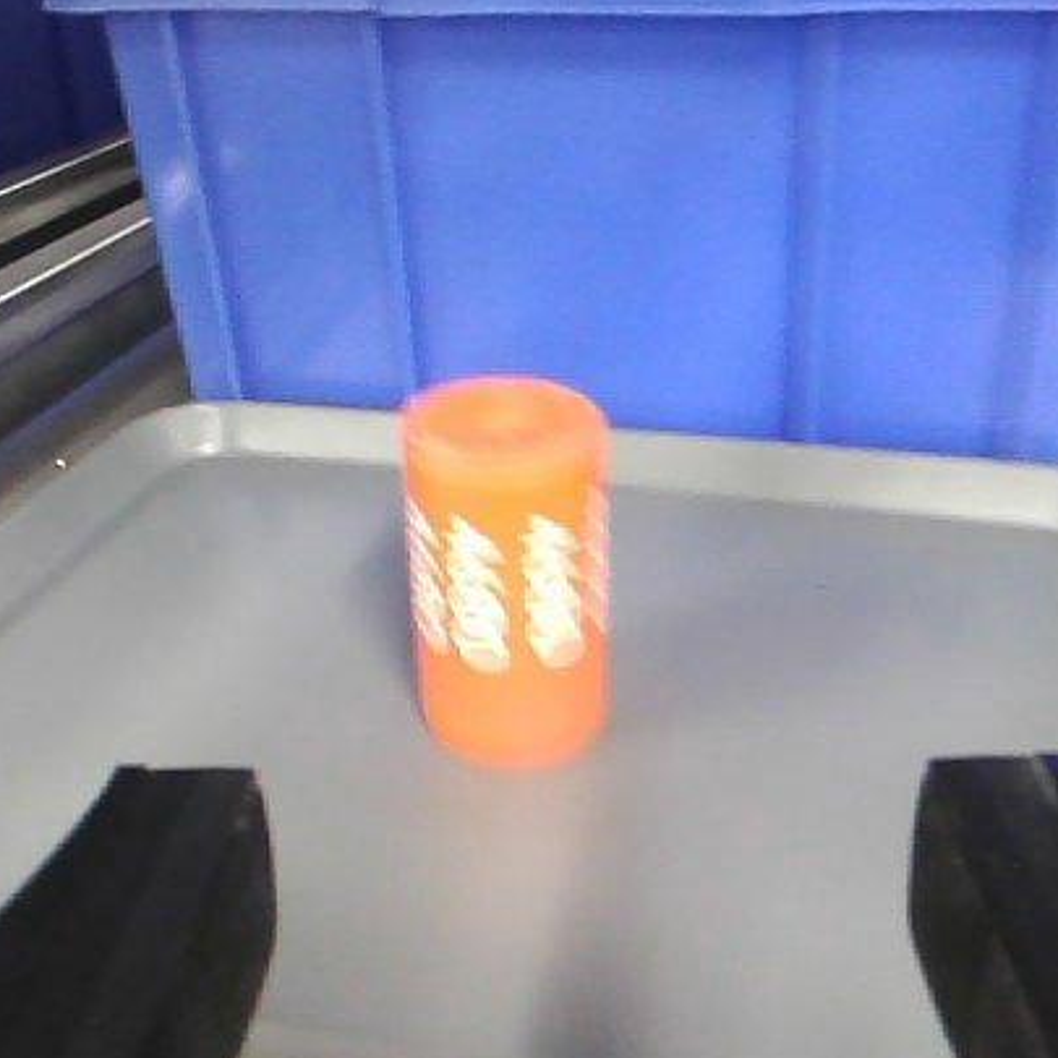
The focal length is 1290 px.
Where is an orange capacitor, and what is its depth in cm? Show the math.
Pixel: (510, 573)
Opposite edges: (505, 377), (505, 766)
Size in the image = 766 - 377 = 389 px
Physical size ≈ 9.4 cm
Distance from the camera = focal length · physical size / size in the image = 1290 · 9.4 / 389 = 31.2 cm
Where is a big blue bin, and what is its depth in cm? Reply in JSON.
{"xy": [785, 197], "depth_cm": 40.4}
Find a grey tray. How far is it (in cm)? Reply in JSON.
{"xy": [993, 615], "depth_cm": 36.6}
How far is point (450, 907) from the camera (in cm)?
27.7
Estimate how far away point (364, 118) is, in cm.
41.3
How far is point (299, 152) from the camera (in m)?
0.425
